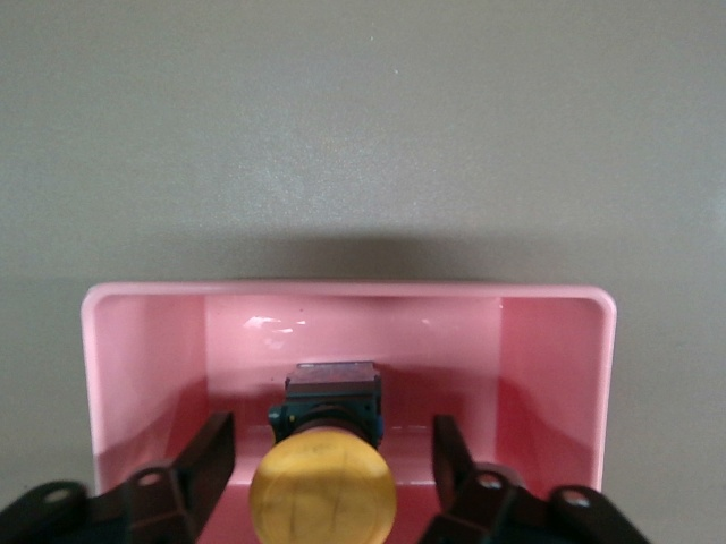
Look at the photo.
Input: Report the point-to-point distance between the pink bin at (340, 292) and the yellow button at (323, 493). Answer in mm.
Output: 54 millimeters
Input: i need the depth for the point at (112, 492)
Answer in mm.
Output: 113 millimeters
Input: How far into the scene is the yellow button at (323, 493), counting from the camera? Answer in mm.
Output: 111 millimeters
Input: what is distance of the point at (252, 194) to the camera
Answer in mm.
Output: 184 millimeters
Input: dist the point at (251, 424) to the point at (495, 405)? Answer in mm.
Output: 109 millimeters
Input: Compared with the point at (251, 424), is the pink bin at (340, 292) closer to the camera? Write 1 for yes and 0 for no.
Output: 1
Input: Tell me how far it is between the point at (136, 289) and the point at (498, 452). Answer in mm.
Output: 163 millimeters
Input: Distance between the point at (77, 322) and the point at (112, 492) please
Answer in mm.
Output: 102 millimeters
